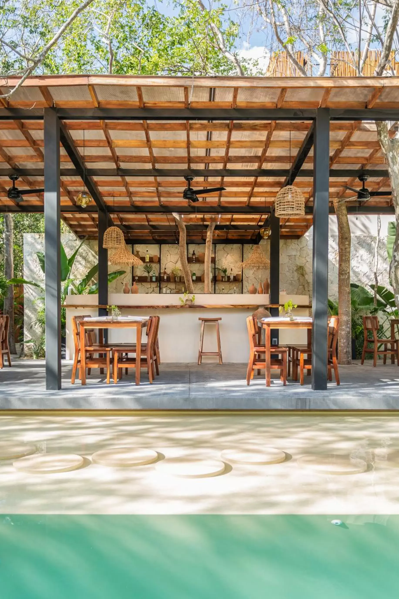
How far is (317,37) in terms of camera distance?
36.9 ft

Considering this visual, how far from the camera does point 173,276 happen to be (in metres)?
15.1

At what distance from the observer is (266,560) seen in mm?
2440

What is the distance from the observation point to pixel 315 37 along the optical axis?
11232 mm

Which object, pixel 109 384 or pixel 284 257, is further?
pixel 284 257

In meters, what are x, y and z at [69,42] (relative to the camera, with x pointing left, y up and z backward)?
(4.05, 7.98, -16.55)

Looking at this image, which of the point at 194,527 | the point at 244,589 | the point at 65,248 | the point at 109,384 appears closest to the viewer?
the point at 244,589

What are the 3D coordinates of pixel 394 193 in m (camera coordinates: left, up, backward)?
(-2.54, 1.38, -6.89)

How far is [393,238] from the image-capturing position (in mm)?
11764

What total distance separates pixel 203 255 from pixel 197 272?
1.77ft

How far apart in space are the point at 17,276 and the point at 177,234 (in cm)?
529

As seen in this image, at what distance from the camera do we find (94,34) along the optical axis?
17.5 metres

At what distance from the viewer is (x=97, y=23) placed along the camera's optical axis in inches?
645

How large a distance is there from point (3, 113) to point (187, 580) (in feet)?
19.4

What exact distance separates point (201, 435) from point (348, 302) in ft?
20.8

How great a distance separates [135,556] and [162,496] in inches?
29.0

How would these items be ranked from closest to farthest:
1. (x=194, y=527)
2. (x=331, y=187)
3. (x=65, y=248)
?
(x=194, y=527) → (x=331, y=187) → (x=65, y=248)

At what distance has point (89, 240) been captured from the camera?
14.9m

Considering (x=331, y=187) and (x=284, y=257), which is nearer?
(x=331, y=187)

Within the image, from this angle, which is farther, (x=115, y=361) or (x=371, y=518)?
(x=115, y=361)

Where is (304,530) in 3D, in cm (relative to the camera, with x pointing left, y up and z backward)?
(-55, -120, -273)

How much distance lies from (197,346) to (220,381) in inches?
128

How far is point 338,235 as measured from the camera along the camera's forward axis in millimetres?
11165
